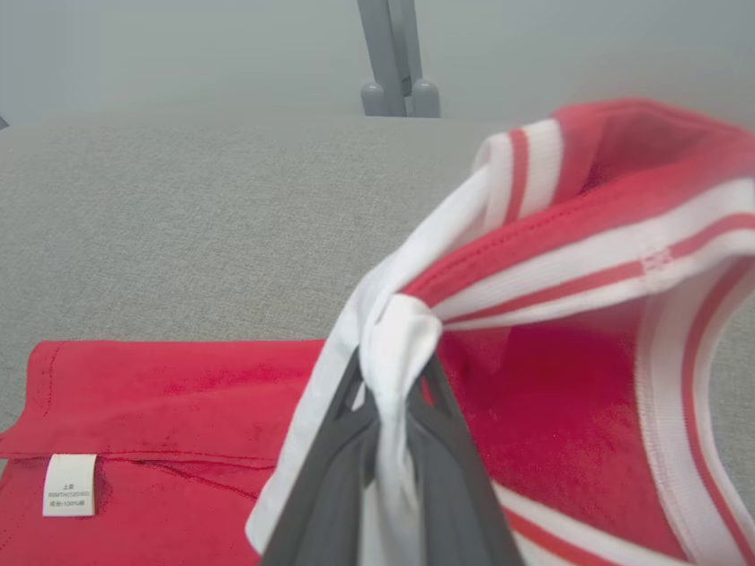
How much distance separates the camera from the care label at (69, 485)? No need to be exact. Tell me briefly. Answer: From the viewpoint of this photo, the care label at (69, 485) is 0.23 metres away.
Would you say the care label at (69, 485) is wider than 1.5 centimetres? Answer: Yes
